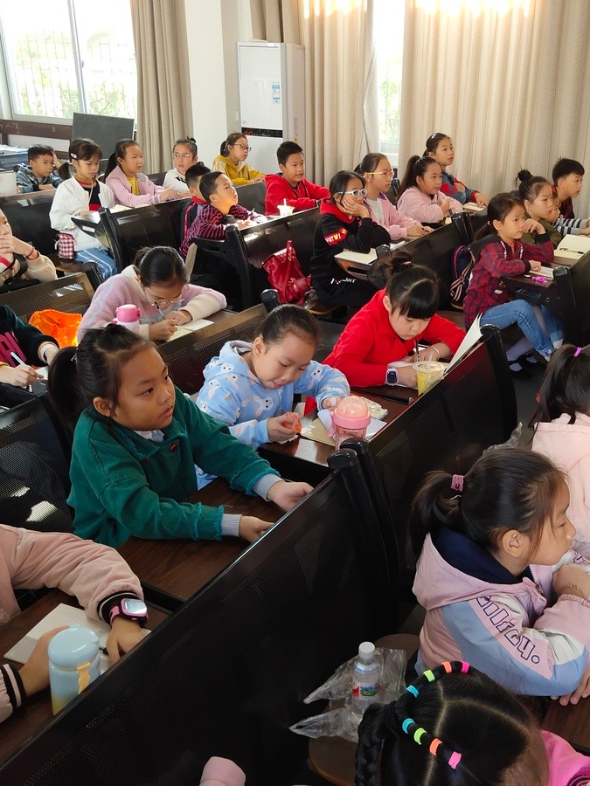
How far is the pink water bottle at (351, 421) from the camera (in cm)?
224.8
